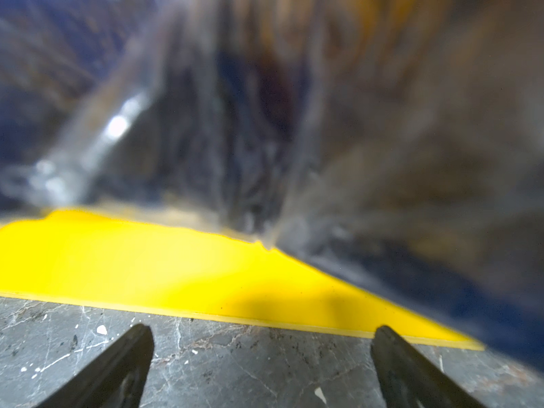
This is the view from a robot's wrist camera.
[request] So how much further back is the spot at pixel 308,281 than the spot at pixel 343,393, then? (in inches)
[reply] 1.4 in
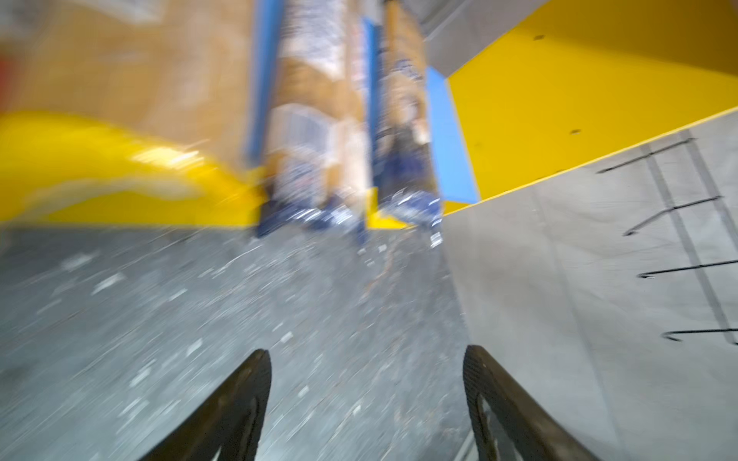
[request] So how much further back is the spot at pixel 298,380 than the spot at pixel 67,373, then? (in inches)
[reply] 3.9 in
